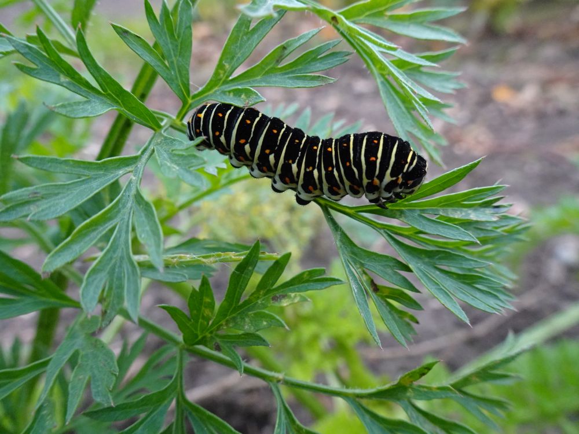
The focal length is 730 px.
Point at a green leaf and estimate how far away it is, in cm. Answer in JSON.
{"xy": [77, 82], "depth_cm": 10.9}
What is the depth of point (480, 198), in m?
0.12
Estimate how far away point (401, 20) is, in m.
0.13
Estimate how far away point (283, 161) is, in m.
0.12
